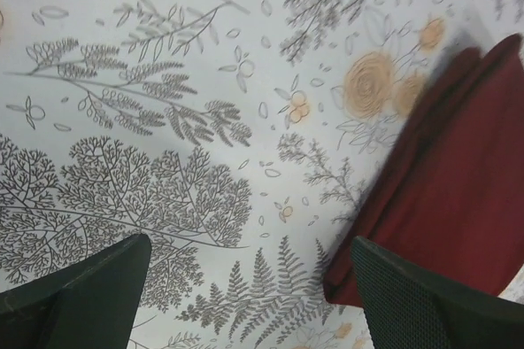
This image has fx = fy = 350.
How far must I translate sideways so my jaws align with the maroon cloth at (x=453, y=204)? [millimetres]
162 mm right to line up with the maroon cloth at (x=453, y=204).

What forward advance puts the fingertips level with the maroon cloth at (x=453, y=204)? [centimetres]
9.2 cm or so.

